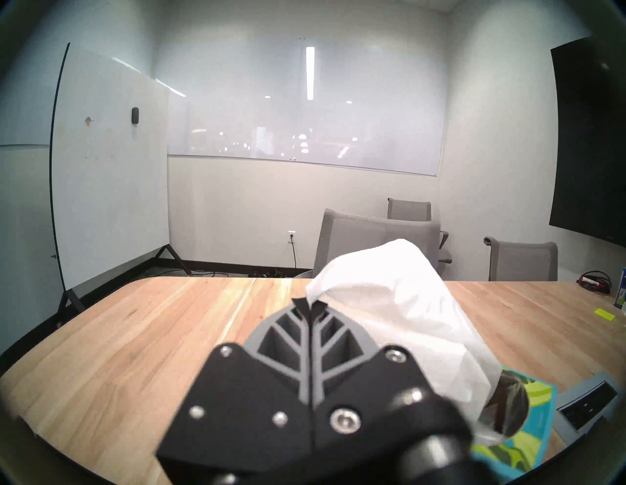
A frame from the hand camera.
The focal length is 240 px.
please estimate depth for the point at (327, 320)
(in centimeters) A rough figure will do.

9

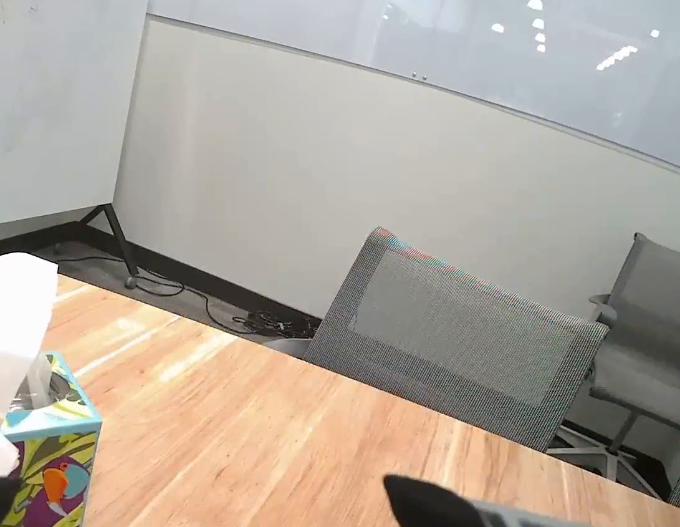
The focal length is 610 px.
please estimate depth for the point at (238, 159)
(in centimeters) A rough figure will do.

272

